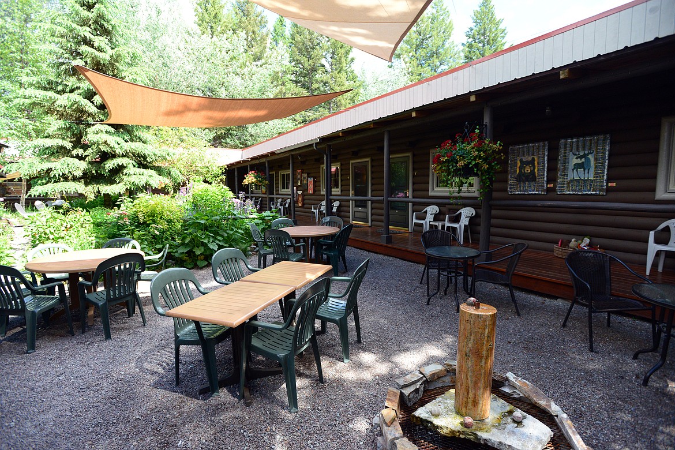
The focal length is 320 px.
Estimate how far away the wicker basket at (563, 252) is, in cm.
512.1
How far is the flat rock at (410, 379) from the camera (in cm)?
196.0
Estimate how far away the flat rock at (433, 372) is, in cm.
208.2
